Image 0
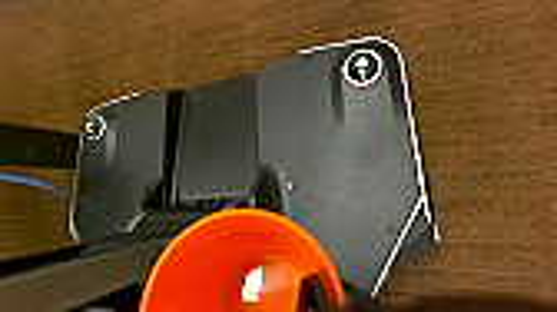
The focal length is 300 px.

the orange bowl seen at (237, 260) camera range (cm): 17
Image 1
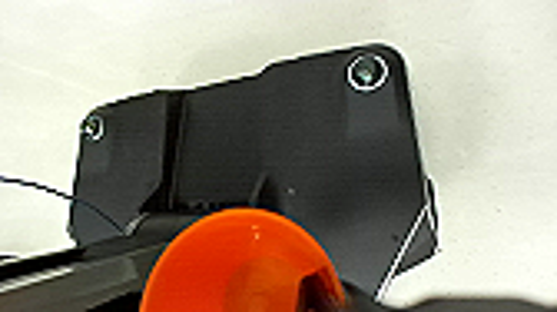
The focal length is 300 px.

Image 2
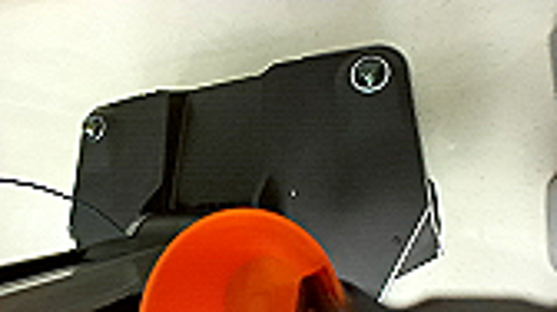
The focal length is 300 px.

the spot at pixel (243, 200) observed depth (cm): 49
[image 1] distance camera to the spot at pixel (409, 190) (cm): 38
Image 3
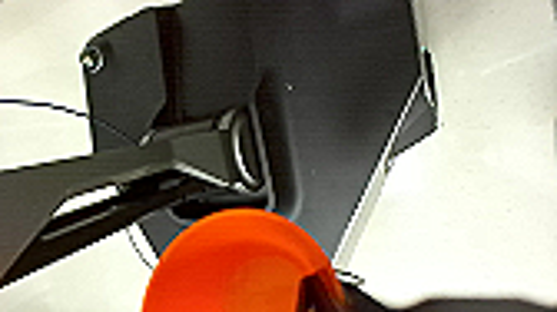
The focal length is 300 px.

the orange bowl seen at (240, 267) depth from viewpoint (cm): 18
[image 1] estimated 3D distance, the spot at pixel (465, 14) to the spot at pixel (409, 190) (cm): 47
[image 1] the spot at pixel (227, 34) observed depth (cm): 81
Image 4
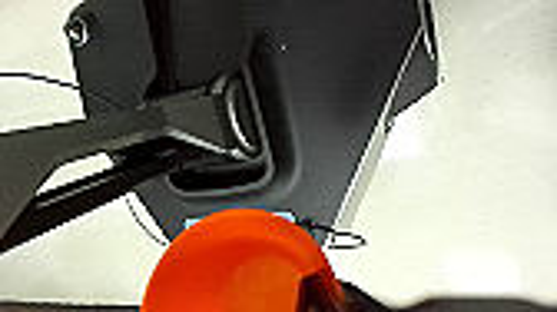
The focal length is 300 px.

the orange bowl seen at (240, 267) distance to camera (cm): 18
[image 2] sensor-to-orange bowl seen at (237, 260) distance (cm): 17
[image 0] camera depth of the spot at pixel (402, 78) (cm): 42
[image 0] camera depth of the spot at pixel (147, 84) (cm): 71
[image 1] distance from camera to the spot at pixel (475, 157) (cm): 63
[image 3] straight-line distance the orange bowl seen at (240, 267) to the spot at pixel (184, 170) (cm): 19
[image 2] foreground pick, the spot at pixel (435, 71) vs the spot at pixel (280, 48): spot at pixel (435, 71)
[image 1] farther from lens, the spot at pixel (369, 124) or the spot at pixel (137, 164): spot at pixel (137, 164)
